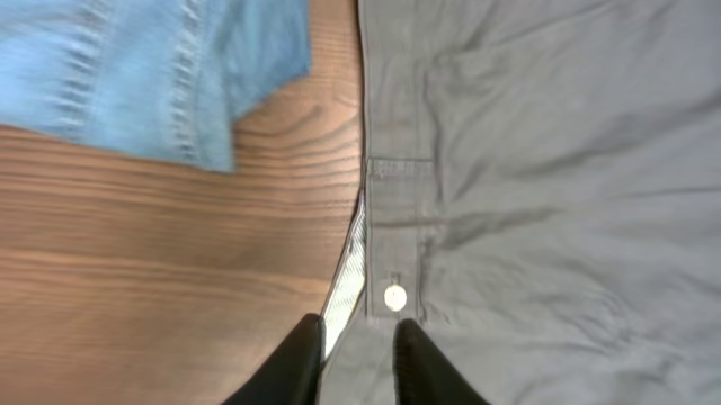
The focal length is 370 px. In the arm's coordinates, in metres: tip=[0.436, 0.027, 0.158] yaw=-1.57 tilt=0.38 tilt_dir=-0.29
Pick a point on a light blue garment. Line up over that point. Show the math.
Light blue garment: pixel (133, 74)
Where the gripper would land: (333, 227)
Gap right in the picture ~ -0.113 m
Gap up in the picture ~ 0.093 m
Picture right, in the arm's axes = (cos(yaw), sin(yaw)) = (cos(-1.57), sin(-1.57)) = (0.001, -1.000)
Picture up, in the arm's axes = (-sin(yaw), cos(yaw)) = (1.000, 0.001)
Move = gap right * picture right + gap up * picture up = -0.113 * (0.001, -1.000) + 0.093 * (1.000, 0.001) = (0.093, 0.113) m
Goal = tip + move = (0.436, 0.027) + (0.093, 0.113) = (0.529, 0.140) m
Distance to move = sqrt(0.093**2 + 0.113**2) = 0.146 m
Lined up already (within 0.02 m)? 0.146 >= 0.02, so no
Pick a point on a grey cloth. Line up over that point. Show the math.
Grey cloth: pixel (544, 100)
Where the gripper would land: (333, 227)
Gap right in the picture ~ 0.155 m
Gap up in the picture ~ 0.095 m
Picture right, in the arm's axes = (cos(yaw), sin(yaw)) = (cos(-1.57), sin(-1.57)) = (0.001, -1.000)
Picture up, in the arm's axes = (-sin(yaw), cos(yaw)) = (1.000, 0.001)
Move = gap right * picture right + gap up * picture up = 0.155 * (0.001, -1.000) + 0.095 * (1.000, 0.001) = (0.095, -0.155) m
Goal = tip + move = (0.436, 0.027) + (0.095, -0.155) = (0.531, -0.128) m
Distance to move = sqrt(0.095**2 + (-0.155)**2) = 0.182 m
Lined up already (within 0.02 m)? 0.182 >= 0.02, so no
